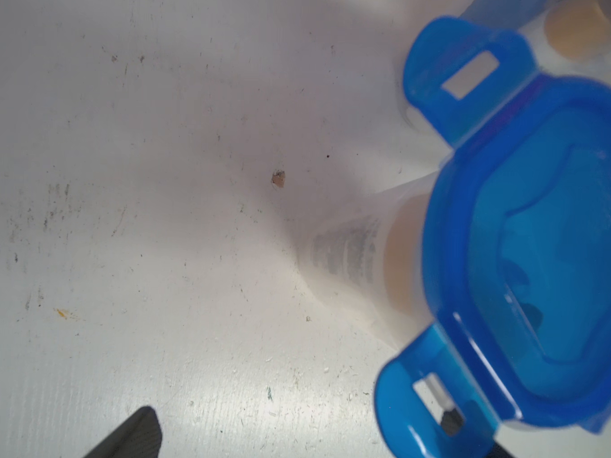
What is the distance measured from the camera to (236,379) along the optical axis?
0.195 metres

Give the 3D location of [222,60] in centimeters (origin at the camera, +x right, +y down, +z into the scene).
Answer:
(-5.4, -10.2, 19.9)

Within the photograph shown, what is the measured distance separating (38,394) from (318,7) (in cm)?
29.2

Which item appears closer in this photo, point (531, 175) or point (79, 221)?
point (531, 175)

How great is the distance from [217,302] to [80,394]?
9.3 centimetres

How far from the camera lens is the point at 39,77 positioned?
0.165m

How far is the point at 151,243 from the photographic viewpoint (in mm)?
181

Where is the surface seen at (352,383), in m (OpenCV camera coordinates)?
(0.034, 0.108, 0.223)

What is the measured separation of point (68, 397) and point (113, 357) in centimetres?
3.1

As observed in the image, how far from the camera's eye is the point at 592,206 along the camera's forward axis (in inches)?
3.62

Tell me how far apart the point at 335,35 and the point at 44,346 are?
0.874 feet

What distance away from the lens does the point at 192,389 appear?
0.185 m

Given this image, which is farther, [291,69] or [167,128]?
[291,69]

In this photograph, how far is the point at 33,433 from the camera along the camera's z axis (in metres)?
0.156

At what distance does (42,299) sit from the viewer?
161 mm

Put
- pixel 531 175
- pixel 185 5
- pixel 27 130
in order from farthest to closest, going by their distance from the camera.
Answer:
pixel 185 5 → pixel 27 130 → pixel 531 175

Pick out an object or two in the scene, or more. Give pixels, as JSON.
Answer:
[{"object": "white bottle", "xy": [345, 255]}]

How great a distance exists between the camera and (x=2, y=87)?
15.9 centimetres
